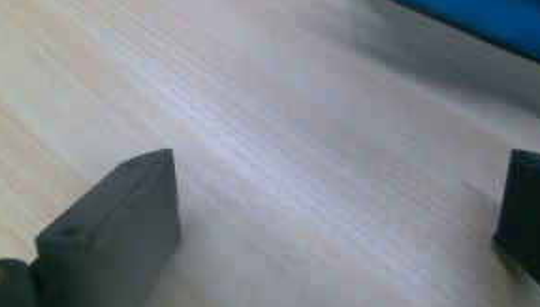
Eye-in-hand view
Estimate the camera's range to pixel (318, 113). Measure in inches.
=> Maybe 4.7 in.
Tell me the distance between the camera and pixel (204, 59). Measure in inches.
=> 5.2 in from the camera.
How far does the camera sit from pixel (185, 110)? Measure in inches.
=> Somewhere near 4.8 in.
Depth estimate for pixel (347, 144), please. Measure in inches.
=> The camera is 4.4 in from pixel (347, 144).
Depth reading at pixel (119, 76)? Measure in inches.
=> The camera is 5.1 in from pixel (119, 76).
So how far is pixel (347, 144) from pixel (253, 202)? Measure in inches.
=> Best guess: 1.2 in.
Range to pixel (253, 202)? Measure in inches.
=> Roughly 4.2 in.
Estimate depth: pixel (168, 144). Measure in inches.
=> Looks like 4.6 in.
